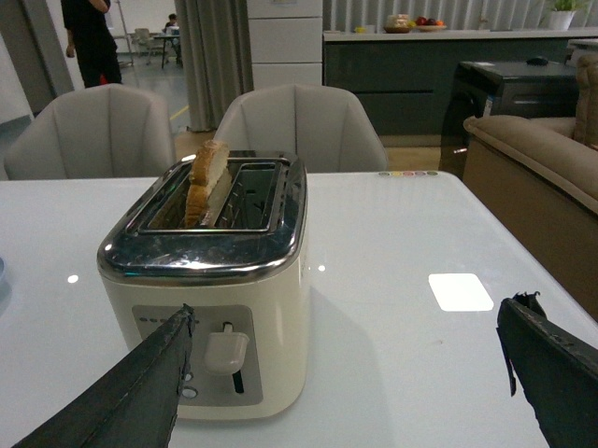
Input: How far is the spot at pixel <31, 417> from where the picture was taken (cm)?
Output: 36.1
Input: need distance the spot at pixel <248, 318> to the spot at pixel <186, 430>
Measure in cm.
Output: 16.9
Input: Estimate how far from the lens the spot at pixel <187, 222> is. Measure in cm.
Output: 32.0
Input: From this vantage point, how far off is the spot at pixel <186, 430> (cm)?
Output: 34.3
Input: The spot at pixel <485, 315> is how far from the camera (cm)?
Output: 46.6
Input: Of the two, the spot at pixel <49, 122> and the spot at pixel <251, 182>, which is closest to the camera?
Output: spot at pixel <251, 182>
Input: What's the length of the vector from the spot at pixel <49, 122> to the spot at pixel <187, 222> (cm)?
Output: 97.0
